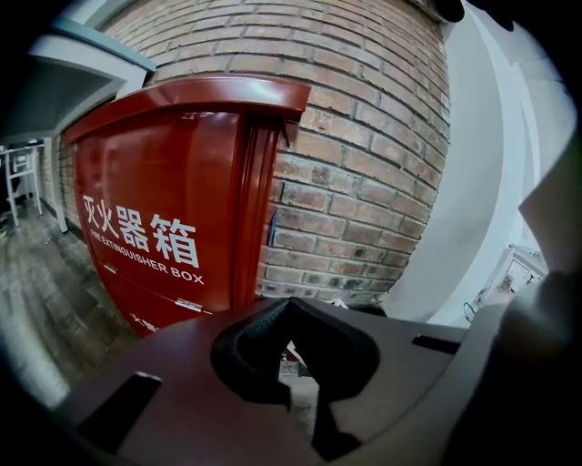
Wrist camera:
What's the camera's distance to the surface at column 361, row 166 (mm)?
291 mm

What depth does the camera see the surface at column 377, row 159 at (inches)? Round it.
11 in

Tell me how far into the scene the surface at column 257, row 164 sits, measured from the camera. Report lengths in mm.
81 mm

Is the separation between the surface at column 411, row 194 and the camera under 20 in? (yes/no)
yes

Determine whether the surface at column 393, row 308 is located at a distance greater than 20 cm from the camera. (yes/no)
yes

